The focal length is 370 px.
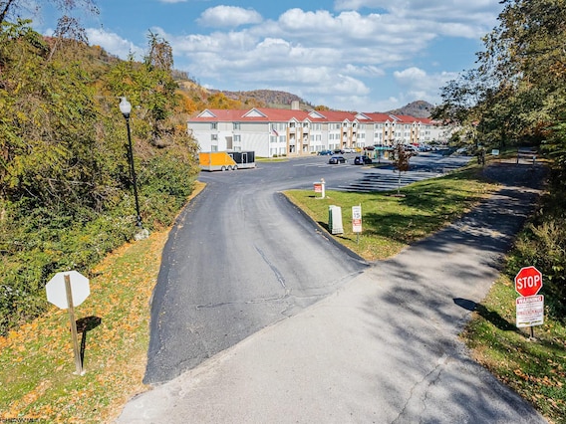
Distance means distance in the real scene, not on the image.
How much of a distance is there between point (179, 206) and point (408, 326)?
16508 mm

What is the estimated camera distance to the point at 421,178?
1465 inches

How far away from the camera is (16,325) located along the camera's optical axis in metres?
8.67

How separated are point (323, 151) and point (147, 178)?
57073 millimetres

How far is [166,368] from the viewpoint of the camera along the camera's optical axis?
23.4 ft

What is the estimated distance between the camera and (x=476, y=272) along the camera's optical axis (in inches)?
446

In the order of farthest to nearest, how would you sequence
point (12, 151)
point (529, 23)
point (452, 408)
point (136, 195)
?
point (529, 23), point (136, 195), point (12, 151), point (452, 408)

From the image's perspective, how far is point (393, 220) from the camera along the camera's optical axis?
1738cm

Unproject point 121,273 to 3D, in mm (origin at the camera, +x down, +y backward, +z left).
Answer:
(1951, -11967, 5149)

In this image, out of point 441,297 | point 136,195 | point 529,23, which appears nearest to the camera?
point 441,297

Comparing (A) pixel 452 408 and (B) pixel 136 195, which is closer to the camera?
(A) pixel 452 408

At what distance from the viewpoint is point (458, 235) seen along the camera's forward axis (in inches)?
582

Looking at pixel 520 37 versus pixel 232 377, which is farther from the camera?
pixel 520 37

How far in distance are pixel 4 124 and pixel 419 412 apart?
489 inches

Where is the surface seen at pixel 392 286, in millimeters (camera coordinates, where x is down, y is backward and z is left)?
(2141, -10621, -3153)

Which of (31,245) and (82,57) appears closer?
(31,245)

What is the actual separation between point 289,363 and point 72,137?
12093 millimetres

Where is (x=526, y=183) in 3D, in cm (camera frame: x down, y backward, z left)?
(-182, -2333, -1560)

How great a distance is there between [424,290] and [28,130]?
13.0 metres

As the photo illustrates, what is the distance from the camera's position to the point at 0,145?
36.8 ft

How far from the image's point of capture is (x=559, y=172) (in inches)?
549

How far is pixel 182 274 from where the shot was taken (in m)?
11.8

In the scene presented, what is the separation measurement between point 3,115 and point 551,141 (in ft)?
56.8
